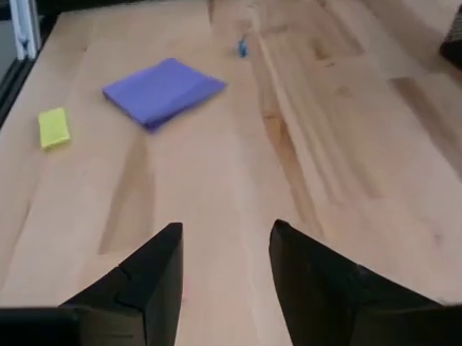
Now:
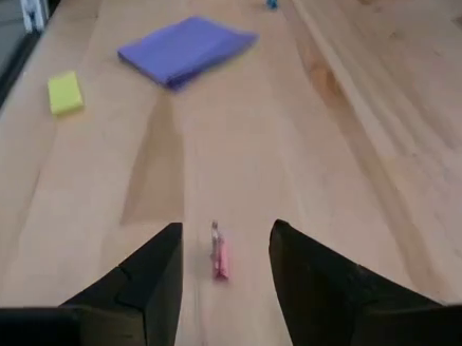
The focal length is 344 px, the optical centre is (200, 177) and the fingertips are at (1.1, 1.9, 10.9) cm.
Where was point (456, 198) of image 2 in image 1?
[368, 243]
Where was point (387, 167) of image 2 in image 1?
[319, 213]
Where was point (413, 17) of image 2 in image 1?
[358, 75]
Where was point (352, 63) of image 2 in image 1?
[302, 116]
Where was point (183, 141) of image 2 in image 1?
[155, 181]
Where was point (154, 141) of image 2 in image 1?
[131, 179]
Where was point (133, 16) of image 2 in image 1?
[119, 52]
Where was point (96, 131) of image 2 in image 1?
[81, 166]
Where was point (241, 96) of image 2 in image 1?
[207, 141]
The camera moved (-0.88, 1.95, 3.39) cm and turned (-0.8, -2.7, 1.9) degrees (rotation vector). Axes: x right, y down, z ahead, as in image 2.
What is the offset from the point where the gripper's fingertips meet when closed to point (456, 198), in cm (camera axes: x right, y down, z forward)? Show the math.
In image 1: (368, 243)
Lens distortion: small
Corrected for the turn = (368, 243) rotated by (0.8, 2.7, -1.9) degrees = (390, 234)
Parallax in x = 390 - 456 = -66 px
Pixels from centre = 390 - 200 = 190 px
Depth = (focal length * move right - pixels from centre * move ahead) / parallax = (344 * (-0.88) - 190 * 3.39) / (-66) = (-302.72 - 644.1) / (-66) = -946.82 / (-66) = 14.3 cm
Right of the camera ≈ 10.8 cm
Down from the camera ≈ 0.9 cm
From the fingertips = (right, down, depth) - fingertips = (10.8, 0.9, 14.3) - (1.1, 1.9, 10.9) = (9.7, -1.0, 3.4) cm
If I closed now, would that point be between the fingertips? no
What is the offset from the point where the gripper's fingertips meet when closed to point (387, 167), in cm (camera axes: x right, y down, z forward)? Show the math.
In image 1: (319, 213)
Lens distortion: small
Corrected for the turn = (319, 213) rotated by (0.8, 2.7, -1.9) degrees = (338, 204)
Parallax in x = 338 - 387 = -49 px
Pixels from centre = 338 - 200 = 138 px
Depth = (focal length * move right - pixels from centre * move ahead) / parallax = (344 * (-0.88) - 138 * 3.39) / (-49) = (-302.72 - 467.82) / (-49) = -770.54 / (-49) = 15.7 cm
Right of the camera = (x - centre x) * depth / focal length = (387 - 200) * 15.7 / 344 = 8.5 cm
Down from the camera = (y - centre y) * depth / focal length = (167 - 177) * 15.7 / 344 = -0.5 cm
From the fingertips = (right, down, depth) - fingertips = (8.5, -0.5, 15.7) - (1.1, 1.9, 10.9) = (7.4, -2.4, 4.8) cm
If I closed now, would that point be between the fingertips? no
